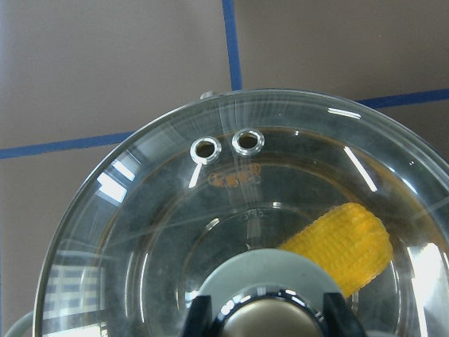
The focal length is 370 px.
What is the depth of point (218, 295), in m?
0.150
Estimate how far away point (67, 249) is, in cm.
20.3
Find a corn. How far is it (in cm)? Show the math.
Location: (346, 242)
Endpoints: (318, 218), (365, 284)
Span in pixels = √((365 − 318)² + (284 − 218)²) = 81 px
Physical span ≈ 4.9 cm
Depth = focal length × physical span ÷ span in pixels = 370 × 4.9 ÷ 81 = 22.4 cm
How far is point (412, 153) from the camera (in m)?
0.202
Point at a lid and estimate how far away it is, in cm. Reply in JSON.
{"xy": [219, 180], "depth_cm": 23.4}
